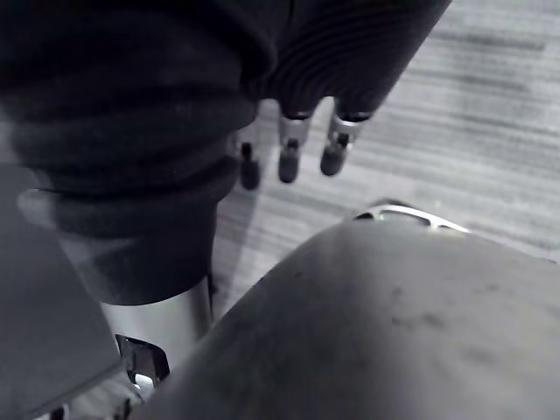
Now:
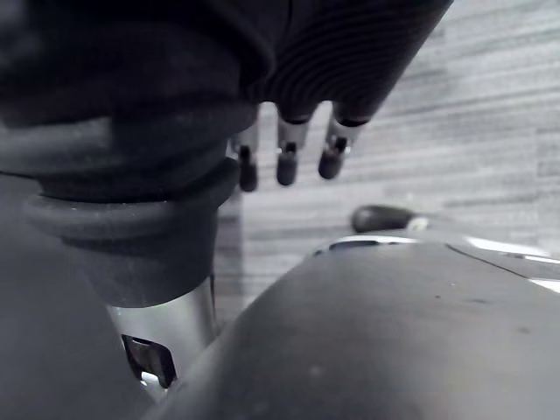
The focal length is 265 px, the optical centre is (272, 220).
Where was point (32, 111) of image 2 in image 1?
on the gripper
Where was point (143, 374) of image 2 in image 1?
on the gripper
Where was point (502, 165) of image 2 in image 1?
[540, 206]
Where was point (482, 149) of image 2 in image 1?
[528, 182]
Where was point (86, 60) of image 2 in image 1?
on the gripper
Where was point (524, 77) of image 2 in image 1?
out of view
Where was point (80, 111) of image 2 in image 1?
on the gripper
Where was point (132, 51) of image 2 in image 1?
on the gripper
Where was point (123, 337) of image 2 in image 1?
on the gripper
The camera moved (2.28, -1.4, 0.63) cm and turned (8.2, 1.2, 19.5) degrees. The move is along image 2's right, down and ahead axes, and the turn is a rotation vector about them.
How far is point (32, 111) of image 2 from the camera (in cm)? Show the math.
Match in image 1: it moves with the camera, so can't triangulate
Depth by eye: about 4.0 cm
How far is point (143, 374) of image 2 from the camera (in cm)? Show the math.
Match in image 1: it moves with the camera, so can't triangulate
Depth by eye: about 9.0 cm
